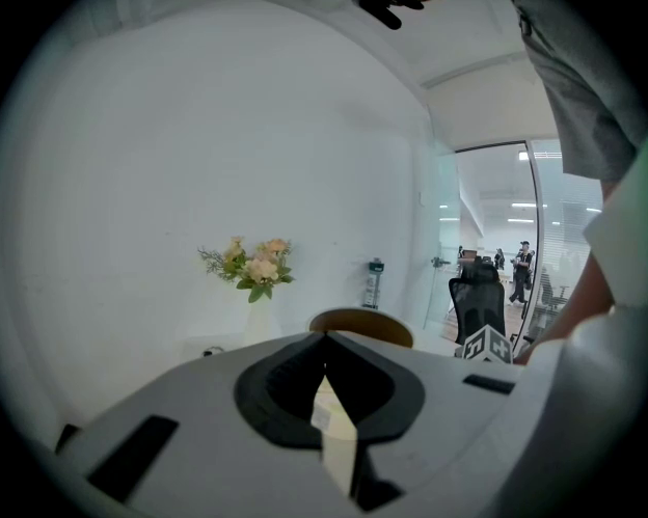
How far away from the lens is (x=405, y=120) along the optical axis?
80.5 cm

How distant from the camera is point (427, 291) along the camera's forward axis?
1.14 meters

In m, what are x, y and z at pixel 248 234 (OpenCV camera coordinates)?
(-0.225, -0.074, 0.439)

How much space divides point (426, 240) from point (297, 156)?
3.482 feet

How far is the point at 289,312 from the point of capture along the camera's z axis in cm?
54.3

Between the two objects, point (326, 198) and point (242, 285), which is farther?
point (326, 198)

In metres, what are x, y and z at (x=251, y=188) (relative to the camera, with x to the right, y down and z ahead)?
(-0.218, -0.213, 0.424)

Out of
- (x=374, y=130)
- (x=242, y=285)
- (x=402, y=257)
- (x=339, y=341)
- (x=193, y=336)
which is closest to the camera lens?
(x=339, y=341)

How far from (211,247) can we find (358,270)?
0.58m

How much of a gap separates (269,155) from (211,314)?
0.53m

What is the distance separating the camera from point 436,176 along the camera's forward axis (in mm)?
1099

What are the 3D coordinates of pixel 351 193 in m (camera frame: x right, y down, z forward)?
(0.116, -0.276, 0.625)

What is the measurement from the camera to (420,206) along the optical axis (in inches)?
37.71

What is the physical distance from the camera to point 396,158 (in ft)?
2.52

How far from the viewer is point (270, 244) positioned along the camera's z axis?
1.157 feet

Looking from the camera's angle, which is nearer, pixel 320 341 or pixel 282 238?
pixel 320 341

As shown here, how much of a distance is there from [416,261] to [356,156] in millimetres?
797

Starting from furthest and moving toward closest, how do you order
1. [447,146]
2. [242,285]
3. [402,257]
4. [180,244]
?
[447,146]
[402,257]
[180,244]
[242,285]

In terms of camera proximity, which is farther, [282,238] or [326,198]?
[326,198]

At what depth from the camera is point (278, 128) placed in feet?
1.40

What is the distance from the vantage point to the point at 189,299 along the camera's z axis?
0.36 metres

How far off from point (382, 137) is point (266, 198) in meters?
0.73

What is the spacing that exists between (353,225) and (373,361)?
62.4cm
